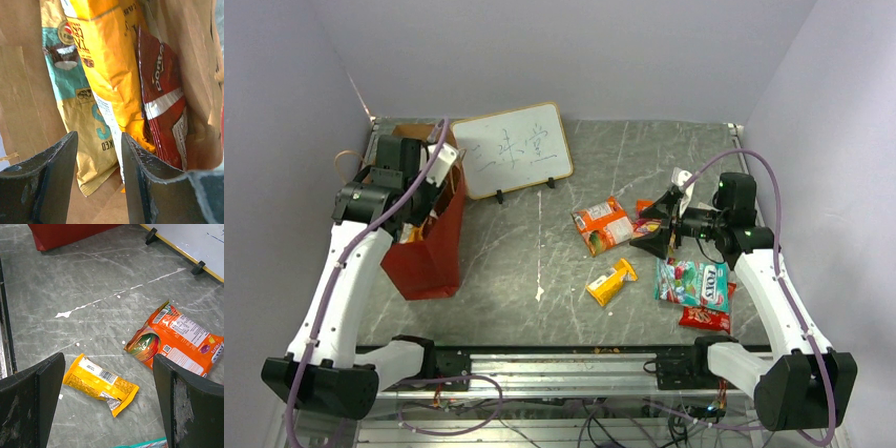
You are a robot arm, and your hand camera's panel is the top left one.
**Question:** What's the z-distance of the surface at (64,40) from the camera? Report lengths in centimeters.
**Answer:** 22.4 centimeters.

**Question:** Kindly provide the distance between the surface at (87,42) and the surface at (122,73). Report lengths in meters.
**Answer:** 0.037 meters.

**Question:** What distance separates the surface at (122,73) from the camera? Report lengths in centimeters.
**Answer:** 15.1 centimeters.

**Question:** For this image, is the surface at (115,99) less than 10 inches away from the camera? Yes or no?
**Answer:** Yes.

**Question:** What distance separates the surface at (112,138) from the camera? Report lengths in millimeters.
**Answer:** 279 millimeters.

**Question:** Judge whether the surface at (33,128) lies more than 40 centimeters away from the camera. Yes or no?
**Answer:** No.

